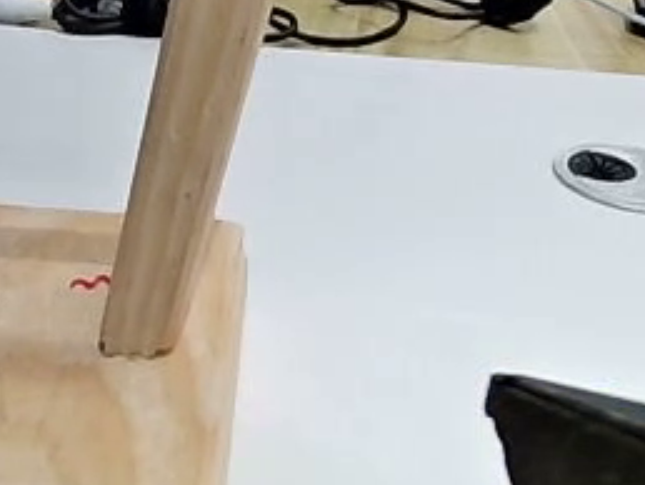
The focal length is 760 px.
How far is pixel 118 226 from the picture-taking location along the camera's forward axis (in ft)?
0.744

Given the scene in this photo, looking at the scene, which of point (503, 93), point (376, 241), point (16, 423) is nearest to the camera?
point (16, 423)

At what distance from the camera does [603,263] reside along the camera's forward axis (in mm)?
289

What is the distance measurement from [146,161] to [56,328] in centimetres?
5.3

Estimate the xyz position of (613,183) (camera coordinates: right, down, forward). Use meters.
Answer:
(0.116, -0.022, 0.340)

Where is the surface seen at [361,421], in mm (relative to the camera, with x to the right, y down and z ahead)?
(11, 49, 206)

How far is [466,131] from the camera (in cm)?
37.4

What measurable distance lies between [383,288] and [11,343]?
12.9 cm

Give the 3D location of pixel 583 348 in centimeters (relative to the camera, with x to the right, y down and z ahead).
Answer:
(7.8, 3.3, 24.6)

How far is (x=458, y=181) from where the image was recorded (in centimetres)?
33.2

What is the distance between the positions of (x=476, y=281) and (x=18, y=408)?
0.543 feet

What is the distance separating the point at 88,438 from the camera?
0.501ft

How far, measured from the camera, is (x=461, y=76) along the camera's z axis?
0.433 metres

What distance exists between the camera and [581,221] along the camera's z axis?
31.3 cm

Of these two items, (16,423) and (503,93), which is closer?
(16,423)

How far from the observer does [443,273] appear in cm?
27.2

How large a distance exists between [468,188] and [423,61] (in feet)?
0.477

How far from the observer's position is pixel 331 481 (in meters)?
0.187

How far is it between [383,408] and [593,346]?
7.5cm

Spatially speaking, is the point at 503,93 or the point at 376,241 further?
the point at 503,93

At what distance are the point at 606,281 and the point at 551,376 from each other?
0.062 meters

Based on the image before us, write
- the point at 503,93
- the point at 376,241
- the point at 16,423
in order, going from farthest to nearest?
the point at 503,93
the point at 376,241
the point at 16,423
